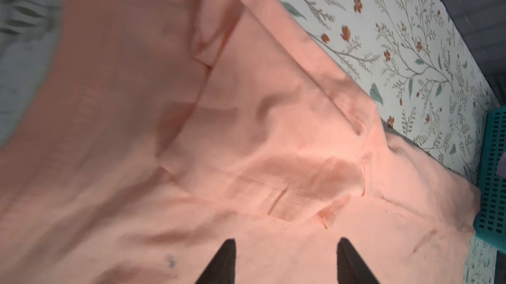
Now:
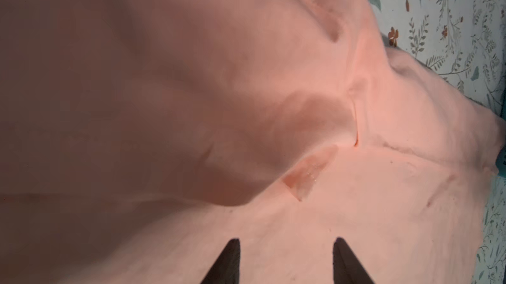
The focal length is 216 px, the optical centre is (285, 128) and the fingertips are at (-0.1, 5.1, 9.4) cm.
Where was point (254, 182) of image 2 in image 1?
[302, 211]
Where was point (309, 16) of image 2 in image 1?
[346, 120]
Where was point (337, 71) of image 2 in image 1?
[356, 148]
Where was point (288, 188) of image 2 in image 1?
[320, 218]
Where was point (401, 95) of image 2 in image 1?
[394, 165]
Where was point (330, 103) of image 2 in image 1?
[349, 166]
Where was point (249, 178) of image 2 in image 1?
[300, 208]
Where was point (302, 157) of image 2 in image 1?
[331, 199]
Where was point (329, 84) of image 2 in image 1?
[350, 154]
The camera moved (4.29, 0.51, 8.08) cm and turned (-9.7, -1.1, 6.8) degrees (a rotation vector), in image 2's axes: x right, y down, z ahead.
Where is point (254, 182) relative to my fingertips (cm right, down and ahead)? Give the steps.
Match in image 1: (302, 211)
Lens distortion: small
Corrected for the turn = (302, 211) rotated by (9.7, 1.1, -6.8) degrees = (312, 169)
Disparity in x = 312 - 254 = 58 px
Pixels from centre = 312 - 285 = 27 px
Depth = (focal length * move right - pixels from centre * move ahead) / disparity = (216 * 4.29 - 27 * 8.08) / 58 = (926.64 - 218.16) / 58 = 708.48 / 58 = 12.2 cm
Right of the camera ≈ -1.7 cm
Down from the camera ≈ 2.8 cm
Offset = (right, down, depth) - fingertips = (-1.7, 2.8, 12.2) - (-0.1, 5.1, 9.4) = (-1.6, -2.3, 2.8) cm
Would the fingertips close on that exact spot? no
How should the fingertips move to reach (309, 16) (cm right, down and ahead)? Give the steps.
Match in image 1: (346, 120)
Lens distortion: small, but non-square pixels can throw off triangulation
Depth by eye ≈ 10.1 cm
Right of the camera ≈ 1.2 cm
Down from the camera ≈ -5.0 cm
Offset = (right, down, depth) - fingertips = (1.2, -5.0, 10.1) - (-0.1, 5.1, 9.4) = (1.3, -10.1, 0.7) cm
Would the fingertips close on that exact spot? no
